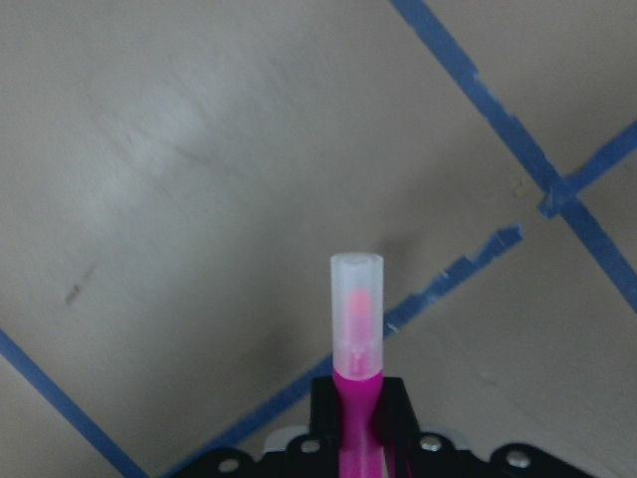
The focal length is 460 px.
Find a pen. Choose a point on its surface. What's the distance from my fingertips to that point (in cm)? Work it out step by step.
Where the fingertips would meet: at (356, 406), depth ≈ 16.0 cm
Pen: at (356, 273), depth ≈ 13.9 cm
Ahead = object depth − fingertip depth = 13.9 − 16.0 = -2.1 cm
Right of the fingertips ≈ -0.2 cm
Down from the fingertips ≈ -4.8 cm
Straight-line distance = √(ahead² + right² + down²) = √((-2.1)² + (-0.2)² + (-4.8)²) = 5.2 cm
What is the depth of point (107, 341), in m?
0.220
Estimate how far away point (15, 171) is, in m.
0.207
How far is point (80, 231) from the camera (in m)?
0.210
